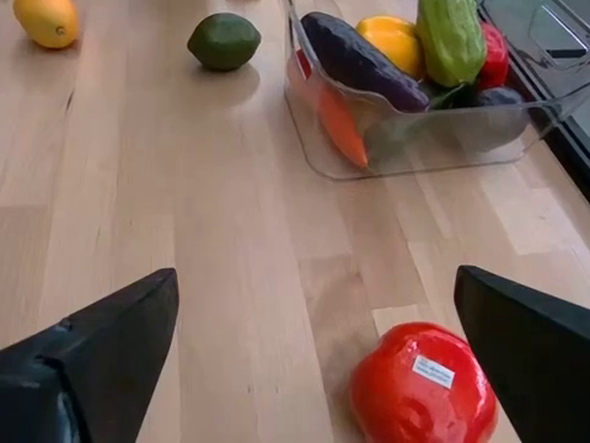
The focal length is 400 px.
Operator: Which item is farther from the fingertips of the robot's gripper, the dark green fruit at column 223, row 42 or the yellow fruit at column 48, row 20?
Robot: the yellow fruit
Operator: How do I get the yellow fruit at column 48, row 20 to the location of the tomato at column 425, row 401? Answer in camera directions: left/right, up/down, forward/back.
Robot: 30.6 centimeters to the right / 29.8 centimeters down / 19.4 centimeters back
